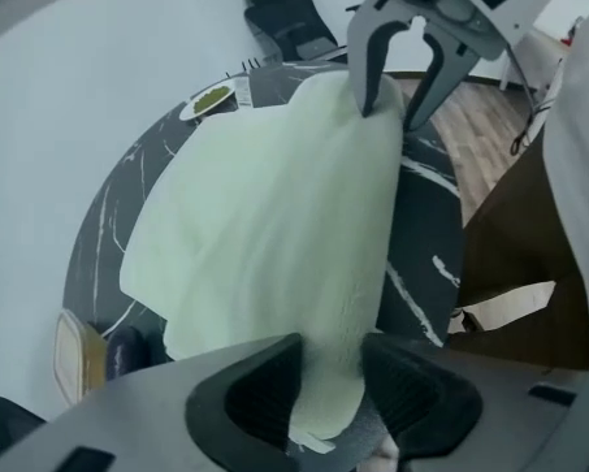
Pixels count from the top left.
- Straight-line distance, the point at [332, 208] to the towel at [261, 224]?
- 2.0 inches
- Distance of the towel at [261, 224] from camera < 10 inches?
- yes
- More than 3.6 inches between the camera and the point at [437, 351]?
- no
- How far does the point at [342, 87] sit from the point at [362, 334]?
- 8.1 inches
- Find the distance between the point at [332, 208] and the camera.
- 4.9 inches
